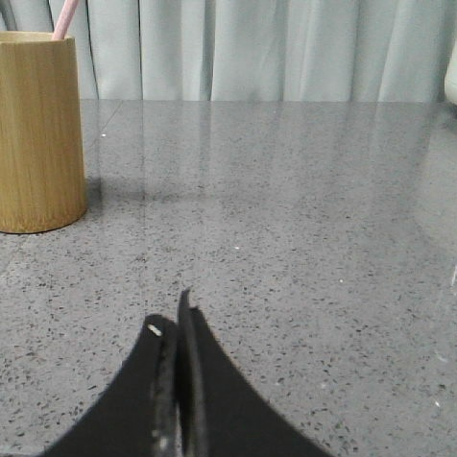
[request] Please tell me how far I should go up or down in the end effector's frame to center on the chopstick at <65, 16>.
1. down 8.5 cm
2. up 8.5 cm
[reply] 2
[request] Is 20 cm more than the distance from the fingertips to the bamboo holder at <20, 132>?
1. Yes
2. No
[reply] 2
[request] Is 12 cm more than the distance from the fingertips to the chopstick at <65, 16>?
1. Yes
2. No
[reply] 2
